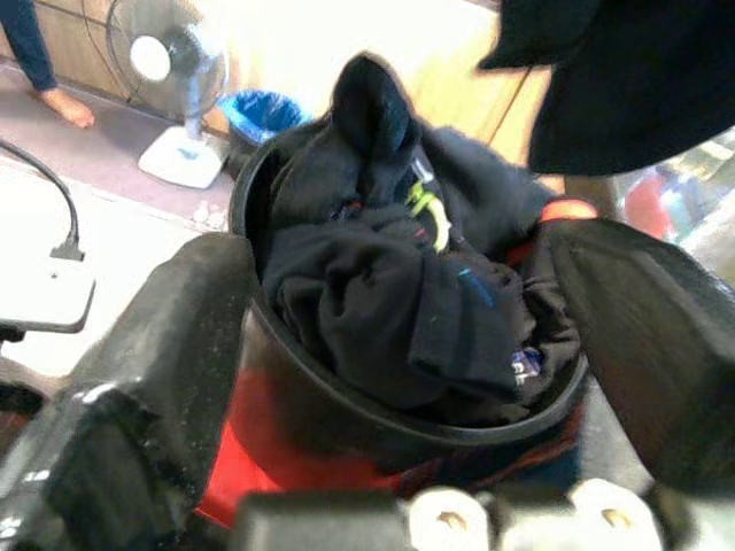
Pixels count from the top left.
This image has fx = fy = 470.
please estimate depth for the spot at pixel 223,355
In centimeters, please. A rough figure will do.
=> 8cm
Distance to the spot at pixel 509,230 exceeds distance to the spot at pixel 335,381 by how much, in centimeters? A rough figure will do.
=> 15cm
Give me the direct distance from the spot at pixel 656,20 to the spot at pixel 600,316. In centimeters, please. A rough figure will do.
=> 11cm
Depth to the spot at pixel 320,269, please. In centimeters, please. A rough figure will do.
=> 26cm
